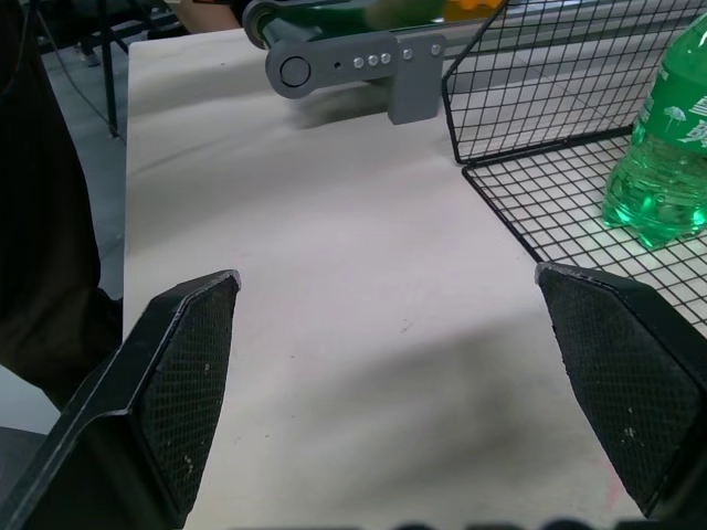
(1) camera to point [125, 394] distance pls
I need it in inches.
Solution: 2.3 inches
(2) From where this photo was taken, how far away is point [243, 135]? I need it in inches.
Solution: 14.2 inches
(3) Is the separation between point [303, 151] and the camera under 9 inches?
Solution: no
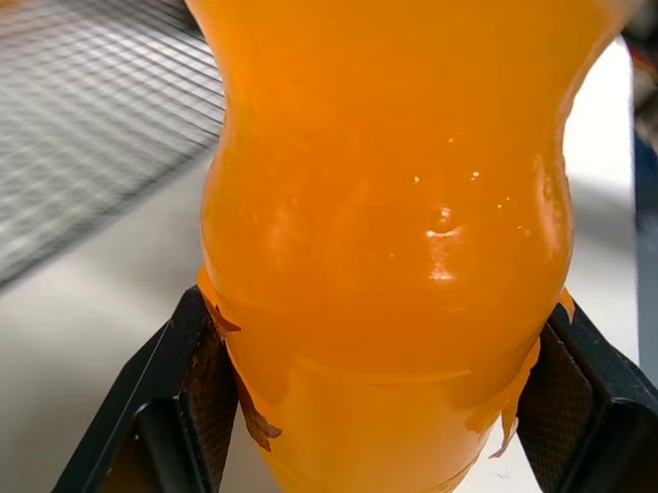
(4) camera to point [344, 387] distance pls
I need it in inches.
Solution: 2.3 inches
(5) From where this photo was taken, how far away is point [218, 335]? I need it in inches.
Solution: 2.7 inches
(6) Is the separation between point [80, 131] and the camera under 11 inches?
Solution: yes
